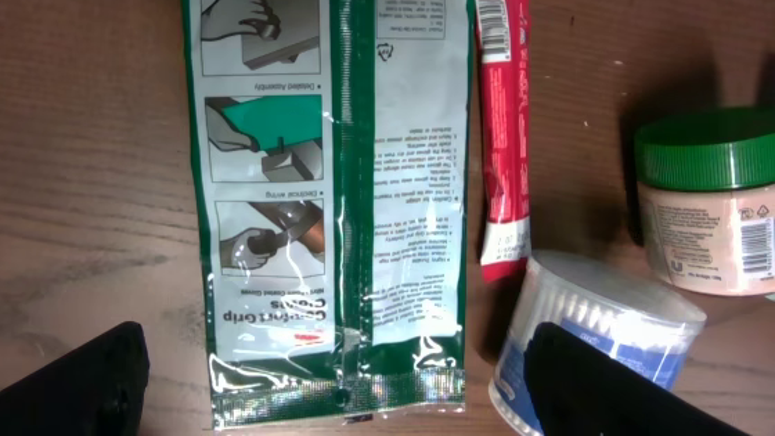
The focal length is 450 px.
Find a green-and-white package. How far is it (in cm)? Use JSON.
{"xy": [330, 18], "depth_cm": 19.4}
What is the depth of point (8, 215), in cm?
20.4
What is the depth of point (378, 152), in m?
0.212
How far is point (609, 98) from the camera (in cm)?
25.0
